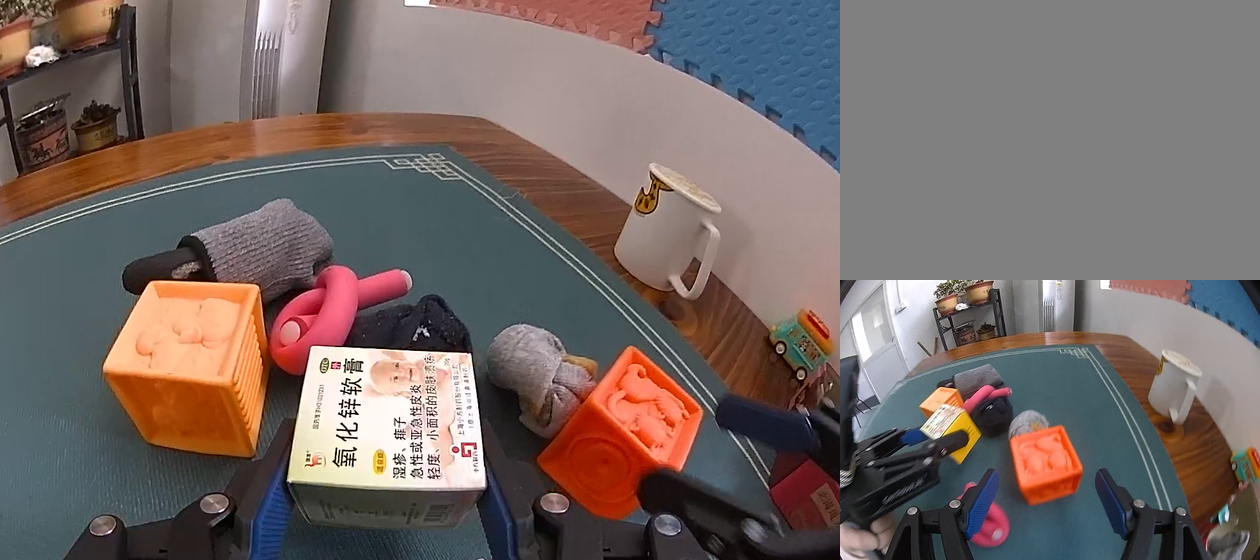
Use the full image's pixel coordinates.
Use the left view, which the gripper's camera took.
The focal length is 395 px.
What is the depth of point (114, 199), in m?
0.304
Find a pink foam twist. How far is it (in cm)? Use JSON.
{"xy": [328, 316], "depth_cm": 16.6}
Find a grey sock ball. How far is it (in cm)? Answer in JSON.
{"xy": [538, 380], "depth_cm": 15.5}
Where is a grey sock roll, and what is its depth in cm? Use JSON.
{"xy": [264, 246], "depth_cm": 18.8}
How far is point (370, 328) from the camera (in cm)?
16.9
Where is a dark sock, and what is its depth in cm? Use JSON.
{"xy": [418, 323], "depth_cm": 16.8}
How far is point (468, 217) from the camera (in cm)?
33.8
